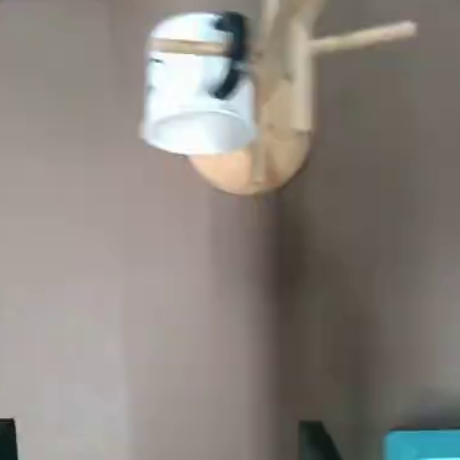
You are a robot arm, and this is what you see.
- horizontal and vertical end effector correction for the white mug: 1 cm to the right / 14 cm up
- the white mug camera range: 38 cm
